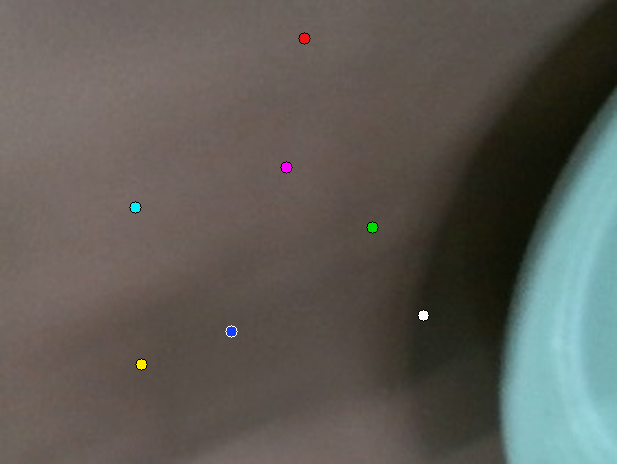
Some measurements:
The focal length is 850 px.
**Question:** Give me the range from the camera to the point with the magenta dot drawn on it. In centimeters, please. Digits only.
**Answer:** 18.2

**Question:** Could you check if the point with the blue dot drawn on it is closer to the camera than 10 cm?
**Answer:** No

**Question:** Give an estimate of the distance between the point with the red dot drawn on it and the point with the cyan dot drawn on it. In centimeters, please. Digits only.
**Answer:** 4.8

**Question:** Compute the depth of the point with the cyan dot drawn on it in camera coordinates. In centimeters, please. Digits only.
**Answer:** 17.7

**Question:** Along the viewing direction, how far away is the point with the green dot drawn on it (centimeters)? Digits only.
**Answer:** 19.1

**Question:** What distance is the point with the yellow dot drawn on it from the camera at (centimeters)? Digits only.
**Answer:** 19.0

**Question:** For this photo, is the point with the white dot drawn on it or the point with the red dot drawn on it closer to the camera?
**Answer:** point with the red dot drawn on it

